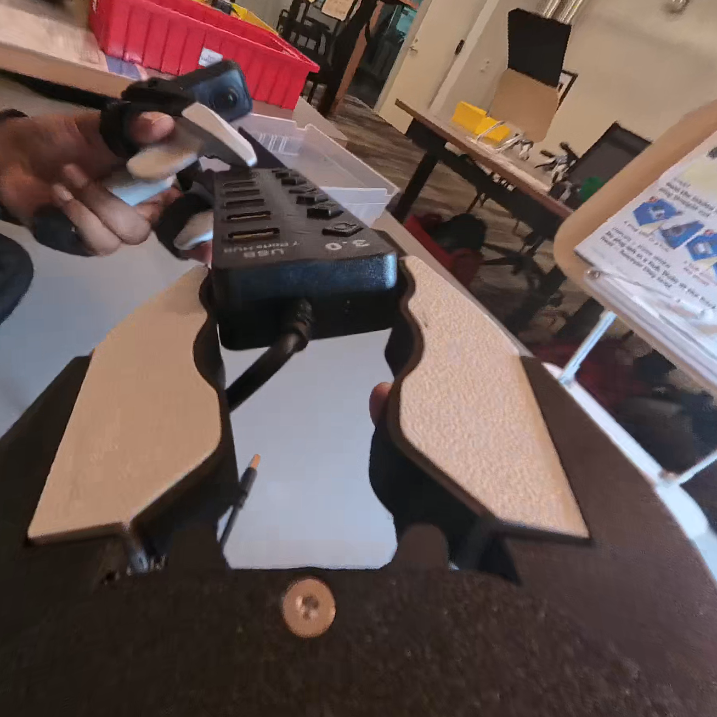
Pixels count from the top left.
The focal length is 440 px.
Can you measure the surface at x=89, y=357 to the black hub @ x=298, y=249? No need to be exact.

~0.05 m

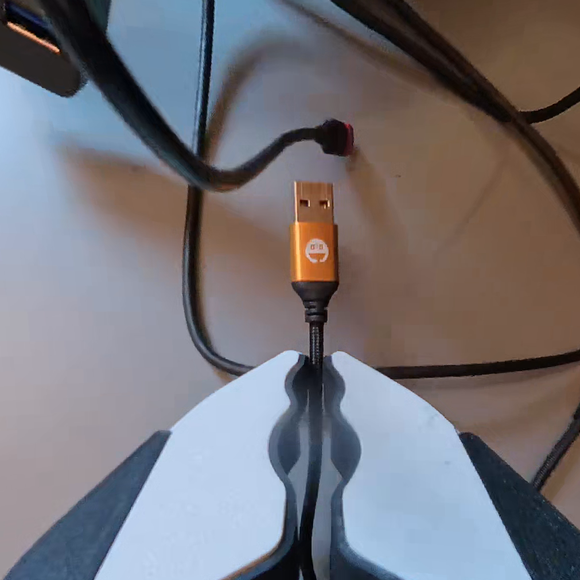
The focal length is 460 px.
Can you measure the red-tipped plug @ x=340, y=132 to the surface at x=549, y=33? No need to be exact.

~0.12 m

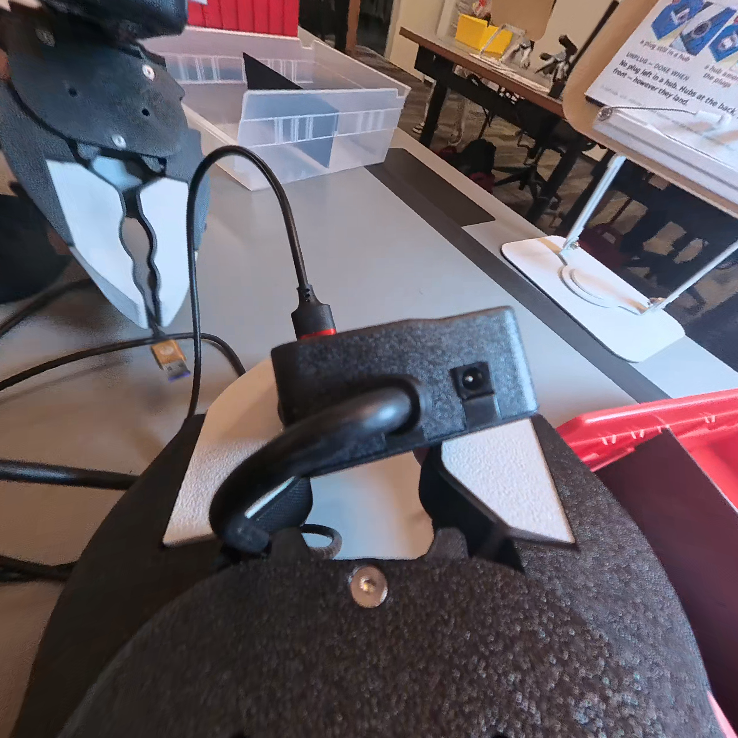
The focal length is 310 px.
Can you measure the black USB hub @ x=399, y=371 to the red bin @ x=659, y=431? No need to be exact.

~0.21 m

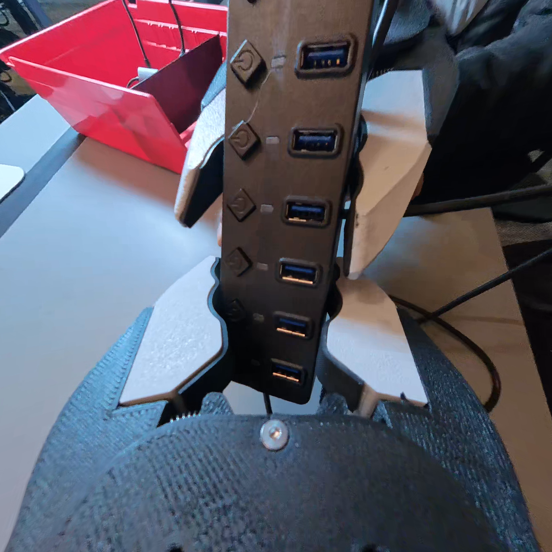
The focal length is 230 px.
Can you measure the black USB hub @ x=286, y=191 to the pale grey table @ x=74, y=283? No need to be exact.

~0.27 m

